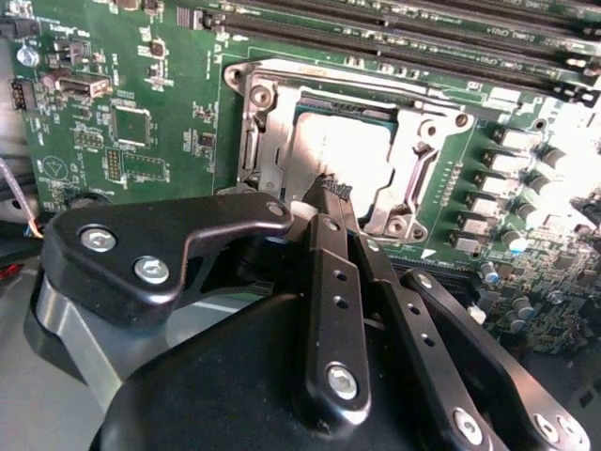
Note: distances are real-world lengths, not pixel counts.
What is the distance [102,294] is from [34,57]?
0.139m

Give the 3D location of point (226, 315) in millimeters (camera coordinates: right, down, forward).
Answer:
(-40, 50, 202)

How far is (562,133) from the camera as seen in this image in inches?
5.99

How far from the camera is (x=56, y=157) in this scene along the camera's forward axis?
17.6 centimetres

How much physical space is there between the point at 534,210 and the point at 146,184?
0.179m

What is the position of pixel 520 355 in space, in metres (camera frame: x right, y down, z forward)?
(0.124, 0.074, 0.206)

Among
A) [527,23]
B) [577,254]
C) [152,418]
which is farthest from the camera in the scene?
[577,254]

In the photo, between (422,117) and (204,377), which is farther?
(422,117)

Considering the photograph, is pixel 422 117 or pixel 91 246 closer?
pixel 91 246

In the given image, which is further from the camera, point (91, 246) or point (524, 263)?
point (524, 263)

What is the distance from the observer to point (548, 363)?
21.1cm

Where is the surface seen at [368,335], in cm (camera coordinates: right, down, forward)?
(1.7, 2.7, 8.9)

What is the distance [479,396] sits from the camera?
92mm

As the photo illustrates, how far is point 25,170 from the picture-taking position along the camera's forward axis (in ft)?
0.645

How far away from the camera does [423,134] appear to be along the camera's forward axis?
0.150 m

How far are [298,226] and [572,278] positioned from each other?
0.157m

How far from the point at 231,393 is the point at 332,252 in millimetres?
52

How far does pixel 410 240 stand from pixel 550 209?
0.064 m

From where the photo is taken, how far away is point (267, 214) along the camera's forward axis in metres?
0.107

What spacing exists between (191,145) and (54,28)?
0.068 metres

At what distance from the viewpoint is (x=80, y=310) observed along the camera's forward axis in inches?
2.74

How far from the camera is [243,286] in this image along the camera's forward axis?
0.112 m

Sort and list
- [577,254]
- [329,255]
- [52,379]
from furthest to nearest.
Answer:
[577,254] > [52,379] > [329,255]
